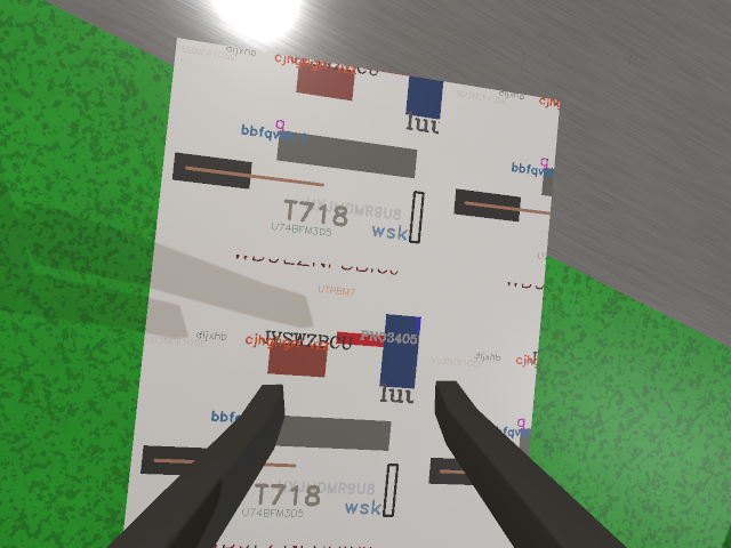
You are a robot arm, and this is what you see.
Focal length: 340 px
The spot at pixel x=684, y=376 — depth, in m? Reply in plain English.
The spot at pixel x=684, y=376 has a depth from the camera of 0.202 meters.
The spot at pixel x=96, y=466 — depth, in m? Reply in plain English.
The spot at pixel x=96, y=466 has a depth from the camera of 0.167 meters.
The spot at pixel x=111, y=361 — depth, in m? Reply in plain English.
The spot at pixel x=111, y=361 has a depth from the camera of 0.168 meters.
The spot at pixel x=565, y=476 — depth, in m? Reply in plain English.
The spot at pixel x=565, y=476 has a depth from the camera of 0.194 meters.
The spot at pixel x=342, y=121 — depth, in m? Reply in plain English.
The spot at pixel x=342, y=121 has a depth from the camera of 0.181 meters.
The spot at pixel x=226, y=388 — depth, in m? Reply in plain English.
The spot at pixel x=226, y=388 has a depth from the camera of 0.174 meters.
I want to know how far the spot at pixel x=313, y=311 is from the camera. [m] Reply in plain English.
The photo places the spot at pixel x=313, y=311 at a depth of 0.179 meters.
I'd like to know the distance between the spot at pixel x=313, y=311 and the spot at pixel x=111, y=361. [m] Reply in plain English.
The straight-line distance between the spot at pixel x=313, y=311 and the spot at pixel x=111, y=361 is 0.102 meters.
